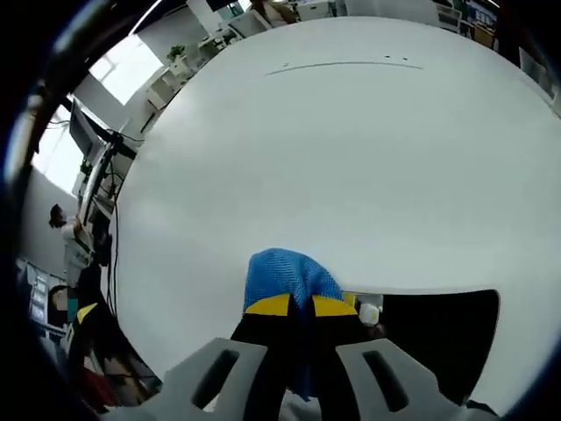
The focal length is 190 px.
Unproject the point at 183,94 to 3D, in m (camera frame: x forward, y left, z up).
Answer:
(0.480, 0.381, 0.427)

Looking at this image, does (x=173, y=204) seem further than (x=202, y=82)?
No

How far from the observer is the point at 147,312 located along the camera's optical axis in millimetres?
187

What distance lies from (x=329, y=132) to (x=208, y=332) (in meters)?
0.255

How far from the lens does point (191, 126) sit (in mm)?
307

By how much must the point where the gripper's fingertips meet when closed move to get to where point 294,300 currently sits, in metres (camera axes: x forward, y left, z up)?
(-0.029, 0.008, 0.005)

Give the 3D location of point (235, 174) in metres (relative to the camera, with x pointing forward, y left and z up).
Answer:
(0.210, 0.064, 0.045)

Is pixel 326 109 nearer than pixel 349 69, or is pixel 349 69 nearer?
pixel 326 109

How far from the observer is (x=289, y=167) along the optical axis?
7.42 inches

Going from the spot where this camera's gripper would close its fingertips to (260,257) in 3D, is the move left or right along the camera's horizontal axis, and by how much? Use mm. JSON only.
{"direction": "left", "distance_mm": 31}

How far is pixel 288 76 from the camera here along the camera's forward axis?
0.270 m

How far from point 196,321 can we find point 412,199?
24.8cm

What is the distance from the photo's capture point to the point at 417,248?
0.122 metres

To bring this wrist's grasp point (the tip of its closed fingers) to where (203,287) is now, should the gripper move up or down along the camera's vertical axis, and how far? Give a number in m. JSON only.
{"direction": "down", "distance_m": 0.023}

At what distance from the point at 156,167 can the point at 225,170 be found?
0.224m

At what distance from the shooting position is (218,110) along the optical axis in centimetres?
29.4

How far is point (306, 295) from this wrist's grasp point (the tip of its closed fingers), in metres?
0.029

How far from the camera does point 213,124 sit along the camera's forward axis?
27.7 centimetres

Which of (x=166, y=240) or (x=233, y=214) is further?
(x=166, y=240)

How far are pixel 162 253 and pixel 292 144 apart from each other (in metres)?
0.225

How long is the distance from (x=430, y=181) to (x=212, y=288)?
0.240 m

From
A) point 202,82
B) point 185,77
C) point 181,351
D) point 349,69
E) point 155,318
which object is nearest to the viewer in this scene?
point 181,351

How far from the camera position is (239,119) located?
0.254 m

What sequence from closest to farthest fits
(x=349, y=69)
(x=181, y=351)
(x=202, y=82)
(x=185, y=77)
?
(x=181, y=351)
(x=349, y=69)
(x=202, y=82)
(x=185, y=77)

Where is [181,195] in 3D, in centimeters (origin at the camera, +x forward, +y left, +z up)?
(23.4, 15.8, 2.6)

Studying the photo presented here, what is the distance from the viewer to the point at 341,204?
157 mm

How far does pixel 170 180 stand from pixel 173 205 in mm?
59
